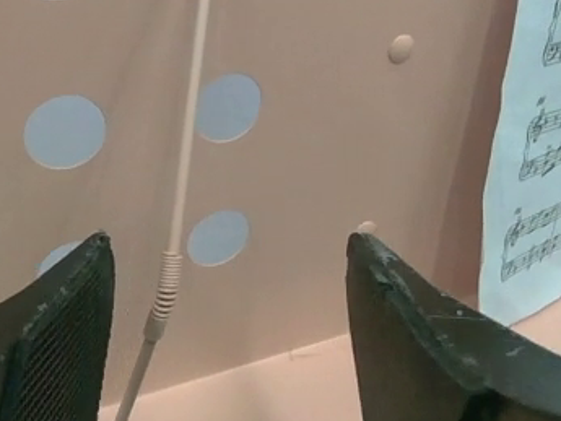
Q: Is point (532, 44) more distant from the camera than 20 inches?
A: No
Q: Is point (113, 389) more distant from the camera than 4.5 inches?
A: Yes
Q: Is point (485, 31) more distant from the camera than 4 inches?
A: Yes
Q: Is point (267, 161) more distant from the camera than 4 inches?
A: Yes
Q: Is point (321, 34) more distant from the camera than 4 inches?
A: Yes
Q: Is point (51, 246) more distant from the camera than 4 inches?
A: Yes
